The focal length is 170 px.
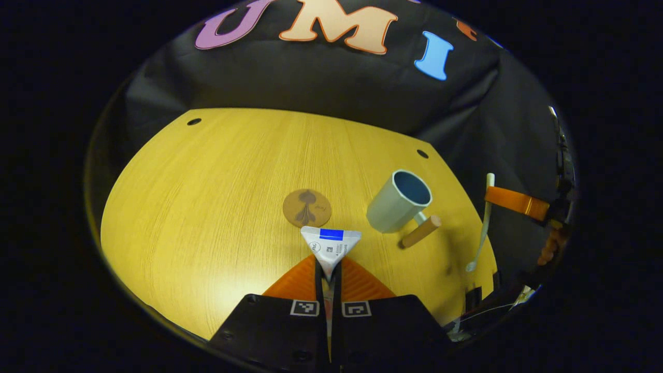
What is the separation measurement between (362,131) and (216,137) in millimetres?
491

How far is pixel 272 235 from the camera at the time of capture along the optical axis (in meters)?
0.23

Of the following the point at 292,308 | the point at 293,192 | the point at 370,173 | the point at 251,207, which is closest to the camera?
the point at 292,308

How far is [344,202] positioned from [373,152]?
0.26 meters

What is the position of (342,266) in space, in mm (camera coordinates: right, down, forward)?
(9, 68, 120)

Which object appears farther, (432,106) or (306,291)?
(432,106)

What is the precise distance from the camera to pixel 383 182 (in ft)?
1.27

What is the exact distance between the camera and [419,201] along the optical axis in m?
0.24

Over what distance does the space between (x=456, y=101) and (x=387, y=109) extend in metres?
0.35

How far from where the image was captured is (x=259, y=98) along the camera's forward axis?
0.46 m

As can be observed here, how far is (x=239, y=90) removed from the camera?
412 millimetres

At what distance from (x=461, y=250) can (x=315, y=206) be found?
1.170 feet

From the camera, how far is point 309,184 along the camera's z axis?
0.32 m

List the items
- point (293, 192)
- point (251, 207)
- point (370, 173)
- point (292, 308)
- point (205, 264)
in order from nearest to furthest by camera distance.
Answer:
point (292, 308) < point (205, 264) < point (251, 207) < point (293, 192) < point (370, 173)

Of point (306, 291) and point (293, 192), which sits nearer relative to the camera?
point (306, 291)

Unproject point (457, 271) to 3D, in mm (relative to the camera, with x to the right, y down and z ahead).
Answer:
(268, 192, 237)

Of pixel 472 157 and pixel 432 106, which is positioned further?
pixel 472 157

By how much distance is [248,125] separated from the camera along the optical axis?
42.3 cm

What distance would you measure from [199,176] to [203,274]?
21.6 centimetres

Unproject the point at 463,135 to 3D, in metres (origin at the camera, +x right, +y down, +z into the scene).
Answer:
(0.607, -0.292, 0.543)

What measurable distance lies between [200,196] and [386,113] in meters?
0.66

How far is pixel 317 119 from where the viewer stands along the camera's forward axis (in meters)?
0.55

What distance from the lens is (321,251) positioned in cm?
12.3
